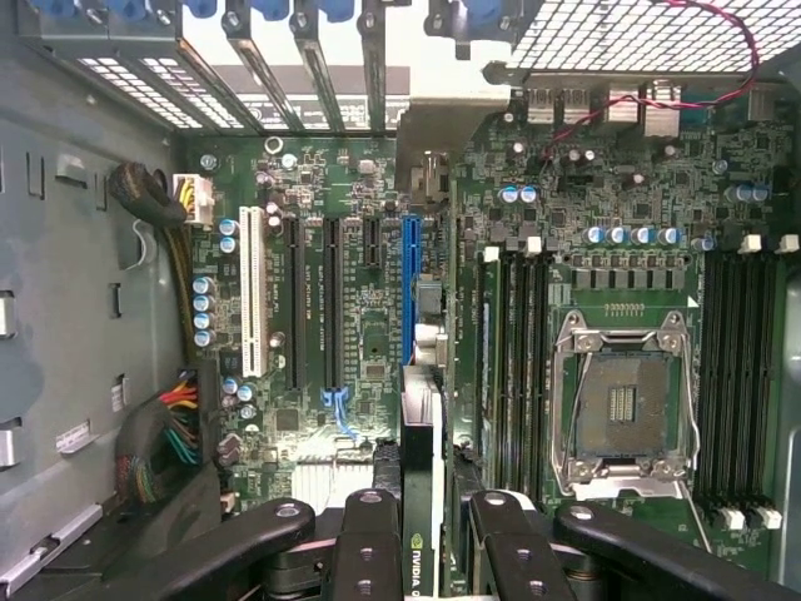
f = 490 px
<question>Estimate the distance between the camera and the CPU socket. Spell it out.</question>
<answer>Twenty-seven centimetres</answer>
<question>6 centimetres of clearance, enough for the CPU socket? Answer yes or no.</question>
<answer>No</answer>
